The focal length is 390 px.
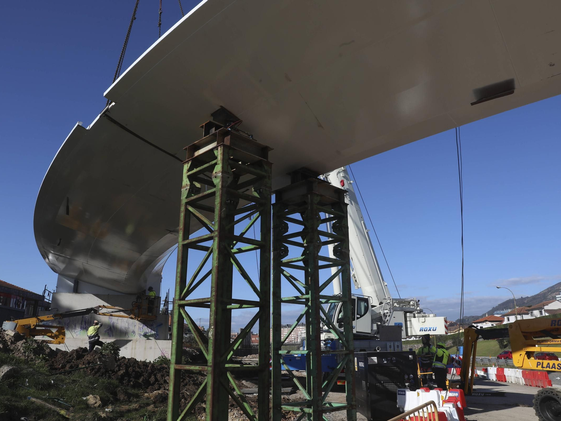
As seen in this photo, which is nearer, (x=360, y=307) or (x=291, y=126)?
(x=291, y=126)

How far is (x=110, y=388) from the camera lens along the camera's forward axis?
37.6ft

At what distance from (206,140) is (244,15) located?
2318 mm

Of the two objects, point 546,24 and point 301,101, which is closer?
point 546,24

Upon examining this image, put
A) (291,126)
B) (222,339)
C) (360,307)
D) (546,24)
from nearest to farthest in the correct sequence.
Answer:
(546,24)
(222,339)
(291,126)
(360,307)

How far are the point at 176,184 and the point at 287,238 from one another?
4034mm

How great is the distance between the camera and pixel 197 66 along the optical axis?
6.71 m

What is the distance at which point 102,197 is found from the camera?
13.0 metres

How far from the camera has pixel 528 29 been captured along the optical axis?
18.0 feet

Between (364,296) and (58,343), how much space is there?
13.9 m

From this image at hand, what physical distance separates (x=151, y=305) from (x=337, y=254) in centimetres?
1911

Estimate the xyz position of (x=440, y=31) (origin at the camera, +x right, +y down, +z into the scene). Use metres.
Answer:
(2.32, -2.59, 5.64)

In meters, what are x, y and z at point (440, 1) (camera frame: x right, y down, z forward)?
(2.15, -2.81, 5.23)

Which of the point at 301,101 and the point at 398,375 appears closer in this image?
the point at 301,101

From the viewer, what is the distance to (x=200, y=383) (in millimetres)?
14549

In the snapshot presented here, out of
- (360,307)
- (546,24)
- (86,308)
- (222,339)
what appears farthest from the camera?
(86,308)

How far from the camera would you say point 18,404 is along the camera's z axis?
8.70 meters

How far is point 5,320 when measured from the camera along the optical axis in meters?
24.8

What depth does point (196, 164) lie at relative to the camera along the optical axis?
7.69 m

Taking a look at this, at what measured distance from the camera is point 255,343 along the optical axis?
58.7 m

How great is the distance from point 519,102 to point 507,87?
64cm

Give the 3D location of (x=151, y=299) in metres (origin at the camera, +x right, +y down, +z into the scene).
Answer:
(-8.18, 5.62, 25.25)

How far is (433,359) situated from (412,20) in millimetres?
10845
